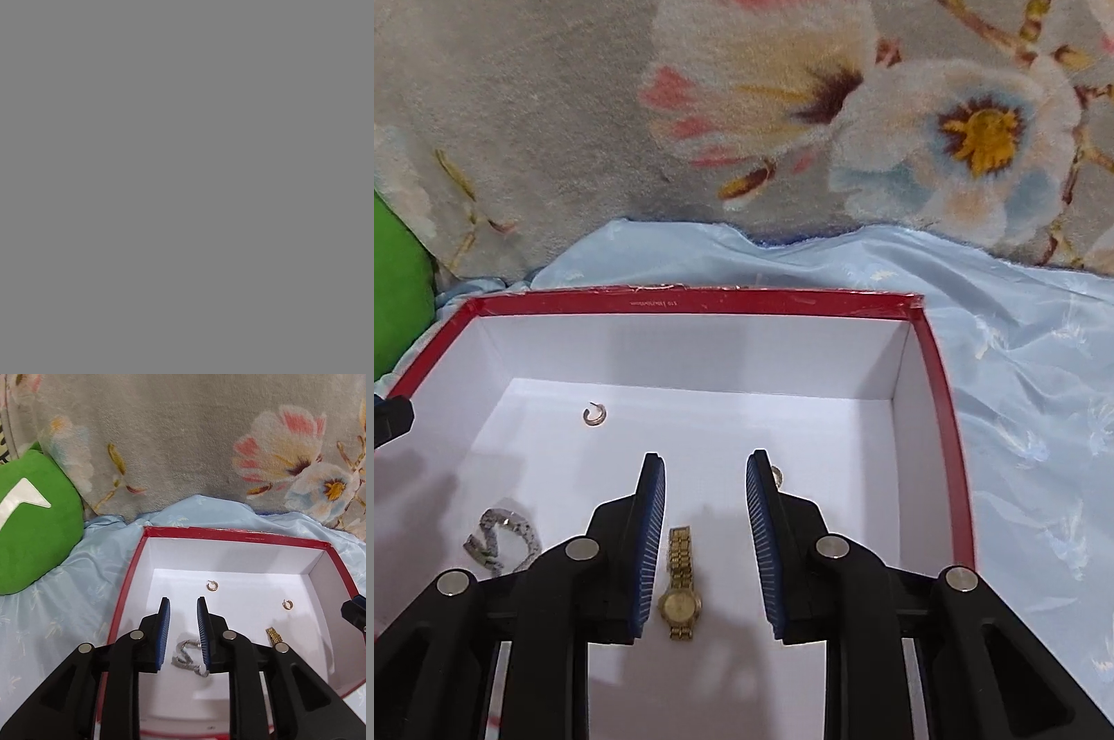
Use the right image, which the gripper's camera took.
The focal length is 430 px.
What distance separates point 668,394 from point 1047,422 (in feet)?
0.930

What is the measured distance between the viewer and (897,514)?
0.231 meters

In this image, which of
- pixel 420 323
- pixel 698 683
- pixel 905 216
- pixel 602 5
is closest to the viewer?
pixel 698 683

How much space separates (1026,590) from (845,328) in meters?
0.198

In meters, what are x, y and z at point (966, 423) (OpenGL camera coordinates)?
(0.154, -0.037, -0.267)

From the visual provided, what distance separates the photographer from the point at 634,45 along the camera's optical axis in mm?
234

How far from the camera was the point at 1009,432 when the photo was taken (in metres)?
0.256

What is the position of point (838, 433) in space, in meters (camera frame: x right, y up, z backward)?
(0.063, -0.042, -0.277)

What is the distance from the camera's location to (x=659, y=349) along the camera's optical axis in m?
0.288

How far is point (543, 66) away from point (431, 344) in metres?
0.231

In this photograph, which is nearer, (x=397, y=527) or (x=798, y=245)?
(x=397, y=527)

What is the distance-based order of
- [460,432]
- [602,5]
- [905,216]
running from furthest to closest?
1. [905,216]
2. [460,432]
3. [602,5]

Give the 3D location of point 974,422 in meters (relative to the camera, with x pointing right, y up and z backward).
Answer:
(0.160, -0.036, -0.267)

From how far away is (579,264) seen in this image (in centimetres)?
36.4

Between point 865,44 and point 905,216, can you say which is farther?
point 905,216

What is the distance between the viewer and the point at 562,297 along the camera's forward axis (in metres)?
0.271

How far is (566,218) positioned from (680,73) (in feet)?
0.626

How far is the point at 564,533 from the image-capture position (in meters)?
0.237

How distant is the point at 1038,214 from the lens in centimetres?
29.8

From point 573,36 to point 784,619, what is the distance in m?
0.353

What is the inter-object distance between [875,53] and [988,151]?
114 millimetres

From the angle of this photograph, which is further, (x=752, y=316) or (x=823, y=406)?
(x=823, y=406)

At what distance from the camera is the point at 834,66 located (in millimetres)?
235
